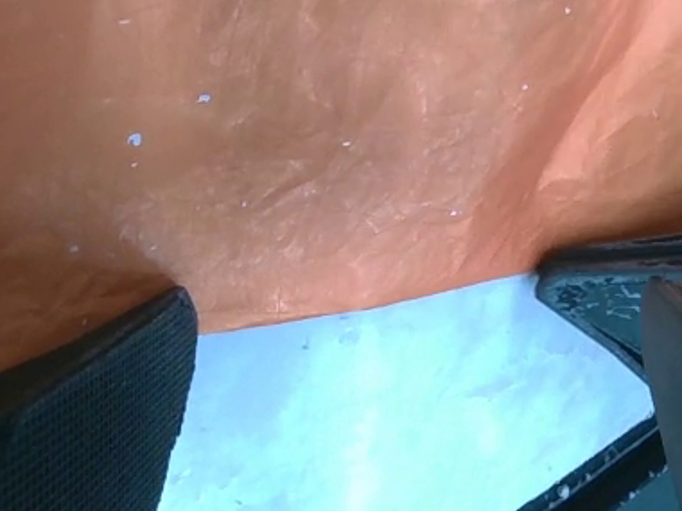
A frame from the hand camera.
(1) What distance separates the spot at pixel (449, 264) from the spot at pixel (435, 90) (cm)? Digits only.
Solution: 5.2
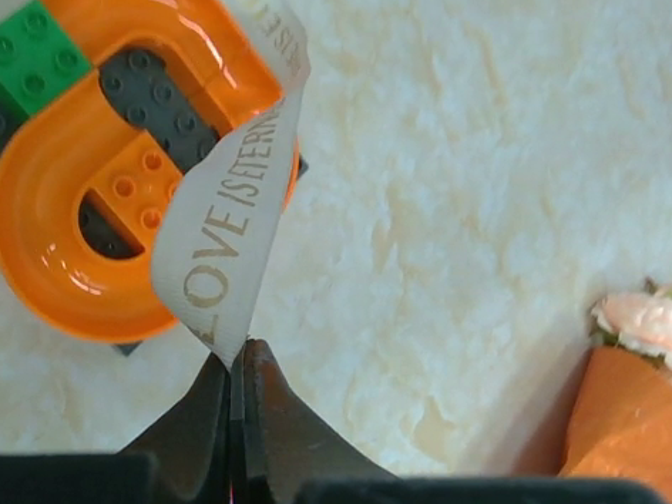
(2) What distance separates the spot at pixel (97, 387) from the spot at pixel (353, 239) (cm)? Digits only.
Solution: 15.2
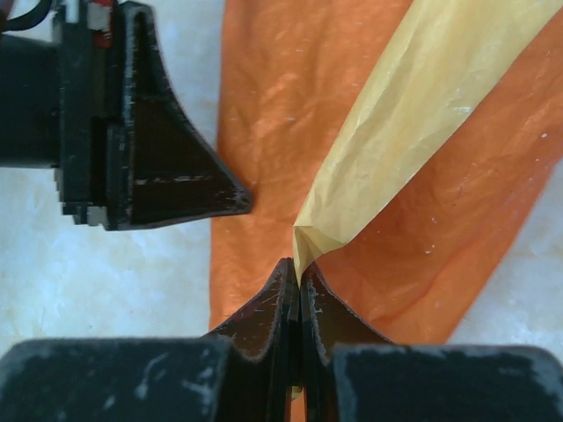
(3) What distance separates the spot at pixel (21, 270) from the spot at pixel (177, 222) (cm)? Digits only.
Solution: 21.1
